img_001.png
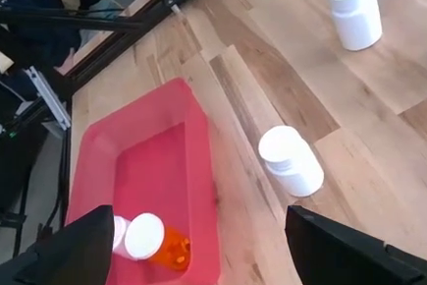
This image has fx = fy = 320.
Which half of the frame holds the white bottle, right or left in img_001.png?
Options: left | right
right

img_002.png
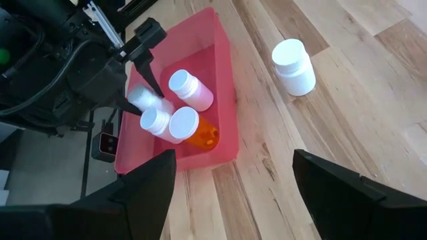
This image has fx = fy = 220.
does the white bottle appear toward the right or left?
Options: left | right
right

